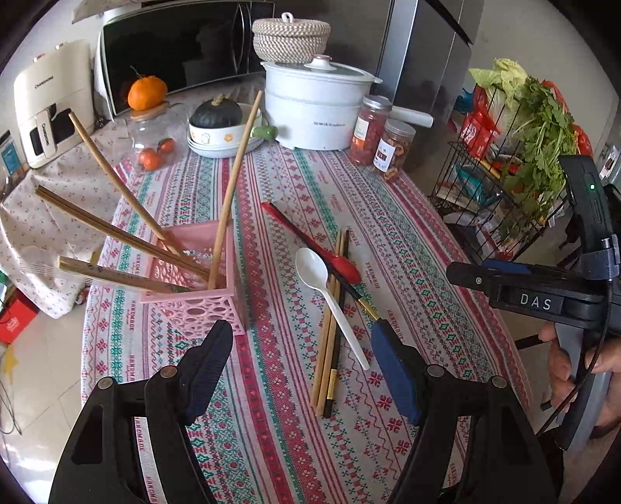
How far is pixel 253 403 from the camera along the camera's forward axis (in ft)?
0.663

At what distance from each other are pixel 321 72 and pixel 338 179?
22.8cm

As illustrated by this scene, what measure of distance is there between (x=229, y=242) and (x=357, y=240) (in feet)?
0.678

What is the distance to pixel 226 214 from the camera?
192 millimetres

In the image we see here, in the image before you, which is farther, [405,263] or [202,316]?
[405,263]

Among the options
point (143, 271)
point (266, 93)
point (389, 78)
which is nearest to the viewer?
point (143, 271)

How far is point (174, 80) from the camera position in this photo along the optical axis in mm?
387

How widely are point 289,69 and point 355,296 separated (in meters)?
0.396

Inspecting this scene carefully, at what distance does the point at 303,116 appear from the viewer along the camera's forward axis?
0.395 metres

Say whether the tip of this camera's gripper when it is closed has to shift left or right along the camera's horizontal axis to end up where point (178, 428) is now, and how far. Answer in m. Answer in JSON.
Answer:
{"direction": "left", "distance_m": 0.036}

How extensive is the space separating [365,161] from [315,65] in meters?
0.237

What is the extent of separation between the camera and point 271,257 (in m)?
0.309

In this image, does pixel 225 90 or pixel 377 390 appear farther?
pixel 225 90

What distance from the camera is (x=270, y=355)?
23.4 centimetres

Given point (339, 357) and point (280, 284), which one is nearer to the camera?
point (339, 357)

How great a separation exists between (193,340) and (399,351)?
0.223m

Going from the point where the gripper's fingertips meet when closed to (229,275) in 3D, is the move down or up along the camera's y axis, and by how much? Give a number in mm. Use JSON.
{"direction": "up", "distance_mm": 24}

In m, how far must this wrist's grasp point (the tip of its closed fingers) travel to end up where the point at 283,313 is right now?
0.138

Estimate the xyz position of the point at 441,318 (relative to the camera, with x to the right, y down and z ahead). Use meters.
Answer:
(0.183, 0.075, 0.273)

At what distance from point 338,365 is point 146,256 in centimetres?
28.8

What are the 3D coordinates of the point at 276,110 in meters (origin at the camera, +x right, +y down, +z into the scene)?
(-0.054, -0.306, 0.410)

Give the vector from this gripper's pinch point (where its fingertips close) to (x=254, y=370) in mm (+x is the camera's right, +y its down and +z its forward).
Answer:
(-50, 76, 93)

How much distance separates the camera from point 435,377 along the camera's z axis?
0.070 meters

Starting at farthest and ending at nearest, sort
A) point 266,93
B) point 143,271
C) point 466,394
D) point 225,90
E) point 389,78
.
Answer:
point 225,90, point 389,78, point 266,93, point 143,271, point 466,394

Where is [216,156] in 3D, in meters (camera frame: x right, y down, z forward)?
(-0.171, -0.208, 0.416)

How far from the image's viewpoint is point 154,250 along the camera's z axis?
173 mm

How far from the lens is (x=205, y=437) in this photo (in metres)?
0.173
